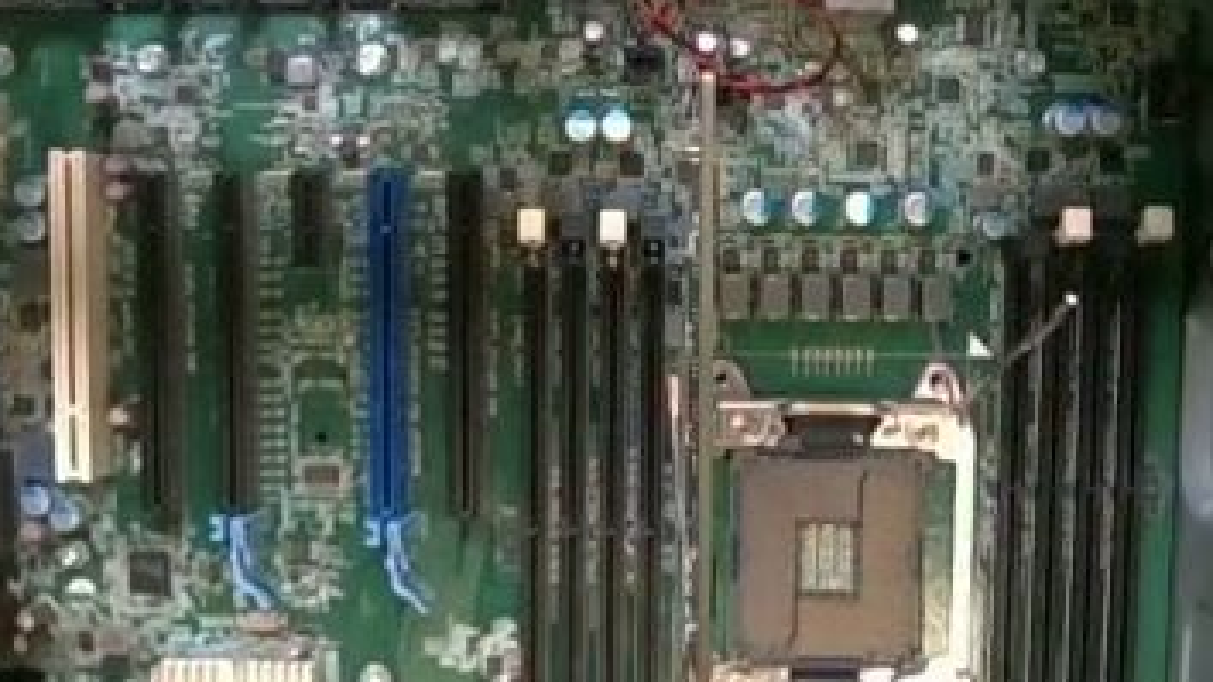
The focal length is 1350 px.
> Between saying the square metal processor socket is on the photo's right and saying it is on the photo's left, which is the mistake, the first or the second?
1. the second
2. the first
1
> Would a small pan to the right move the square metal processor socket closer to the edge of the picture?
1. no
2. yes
1
